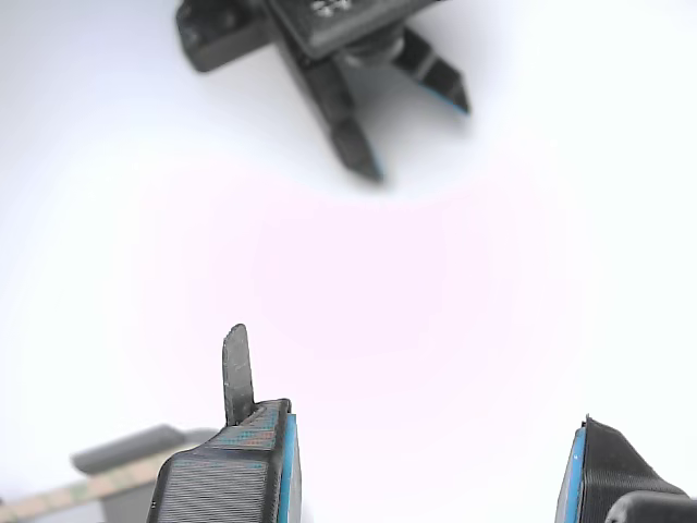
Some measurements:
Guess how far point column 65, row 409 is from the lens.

0.409 m.

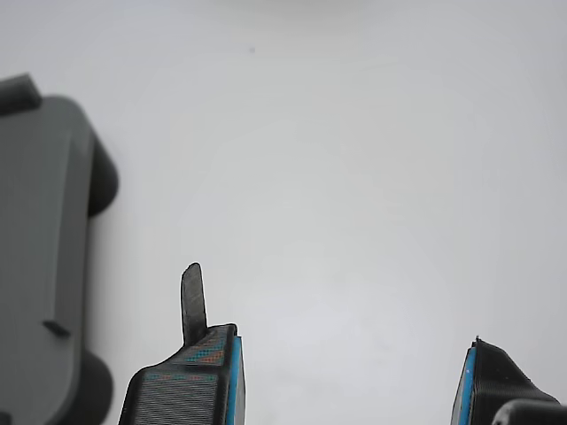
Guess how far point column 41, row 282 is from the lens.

0.252 m.

